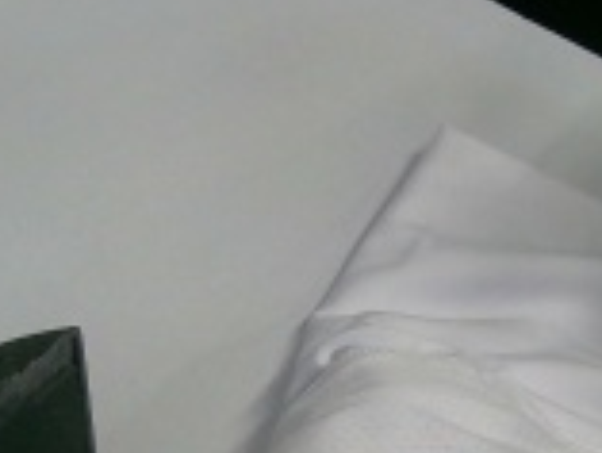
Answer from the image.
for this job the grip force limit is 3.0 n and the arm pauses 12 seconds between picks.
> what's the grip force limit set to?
3.0 n
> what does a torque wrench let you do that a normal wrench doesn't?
it lets you tighten a bolt to a specific set torque.
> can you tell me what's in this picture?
a creased white piece of fabric lies on a pale grey surface, with a dark object poking in at the lower left.
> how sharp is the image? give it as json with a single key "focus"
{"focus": "soft and a bit blurry"}
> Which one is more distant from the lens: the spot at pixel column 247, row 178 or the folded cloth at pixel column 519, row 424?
The spot at pixel column 247, row 178 is more distant.
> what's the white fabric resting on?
the white fabric is lying on a plain pale grey surface.
